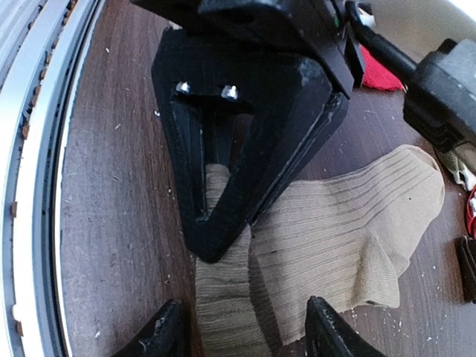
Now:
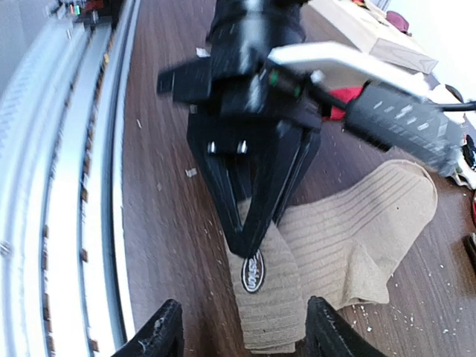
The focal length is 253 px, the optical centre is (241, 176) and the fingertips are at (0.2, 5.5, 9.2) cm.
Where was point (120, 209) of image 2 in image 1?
[64, 149]
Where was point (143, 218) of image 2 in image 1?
[90, 164]
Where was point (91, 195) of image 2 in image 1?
[32, 129]
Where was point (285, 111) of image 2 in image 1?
[316, 45]
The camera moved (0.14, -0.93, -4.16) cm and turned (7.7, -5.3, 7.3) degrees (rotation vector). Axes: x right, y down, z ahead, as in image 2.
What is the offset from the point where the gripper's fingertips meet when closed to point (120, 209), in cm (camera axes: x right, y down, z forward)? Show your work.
In image 1: (64, 149)
Lens distortion: too large to triangulate
Depth by eye ≈ 15.5 cm
Right of the camera ≈ -8.0 cm
Down from the camera ≈ 2.2 cm
Offset = (right, down, depth) − fingertips = (-8.0, 2.2, 15.5) − (0.2, 5.5, 9.2) = (-8.2, -3.3, 6.3) cm
Between the fingers? no
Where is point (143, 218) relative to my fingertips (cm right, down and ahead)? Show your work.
In image 1: (90, 164)
Lens distortion: too large to triangulate
Depth by eye ≈ 15.6 cm
Right of the camera ≈ -6.4 cm
Down from the camera ≈ 2.7 cm
Offset = (right, down, depth) − fingertips = (-6.4, 2.7, 15.6) − (0.2, 5.5, 9.2) = (-6.6, -2.8, 6.4) cm
Between the fingers? no
